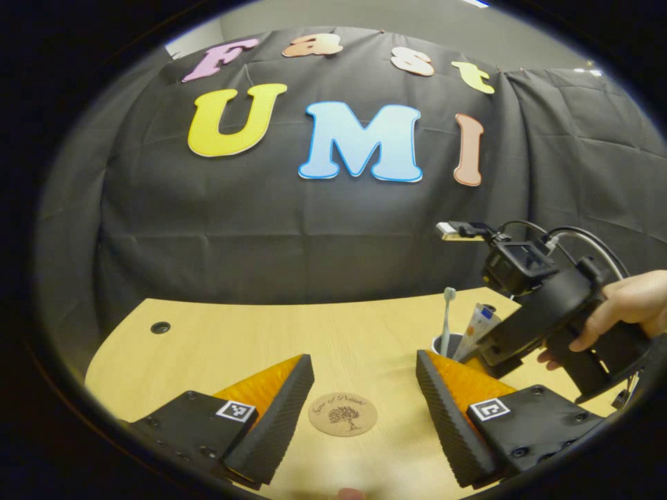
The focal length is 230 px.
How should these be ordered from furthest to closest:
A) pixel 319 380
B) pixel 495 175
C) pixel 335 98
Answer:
1. pixel 495 175
2. pixel 335 98
3. pixel 319 380

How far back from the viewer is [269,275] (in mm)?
706

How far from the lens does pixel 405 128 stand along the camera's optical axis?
2.099 ft

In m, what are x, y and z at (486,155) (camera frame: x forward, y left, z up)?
(0.680, -0.615, 0.461)

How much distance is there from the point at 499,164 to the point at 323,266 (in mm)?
888

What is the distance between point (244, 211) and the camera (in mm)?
658

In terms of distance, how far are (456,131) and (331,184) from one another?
0.550 m

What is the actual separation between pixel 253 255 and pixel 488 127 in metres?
1.114

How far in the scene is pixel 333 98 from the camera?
0.615m

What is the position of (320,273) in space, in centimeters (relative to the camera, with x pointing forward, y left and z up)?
(72.6, 4.3, -8.6)

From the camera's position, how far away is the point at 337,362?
39.0 centimetres

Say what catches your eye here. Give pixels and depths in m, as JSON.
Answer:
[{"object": "cup", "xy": [453, 341], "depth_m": 0.317}, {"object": "coaster", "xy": [343, 415], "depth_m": 0.248}]

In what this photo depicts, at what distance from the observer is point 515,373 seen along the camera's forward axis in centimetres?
27.1

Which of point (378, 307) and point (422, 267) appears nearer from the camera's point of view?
point (378, 307)

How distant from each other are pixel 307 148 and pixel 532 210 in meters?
1.024

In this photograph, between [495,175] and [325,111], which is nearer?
[325,111]

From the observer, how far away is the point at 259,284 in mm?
706

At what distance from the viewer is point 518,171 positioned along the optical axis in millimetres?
692
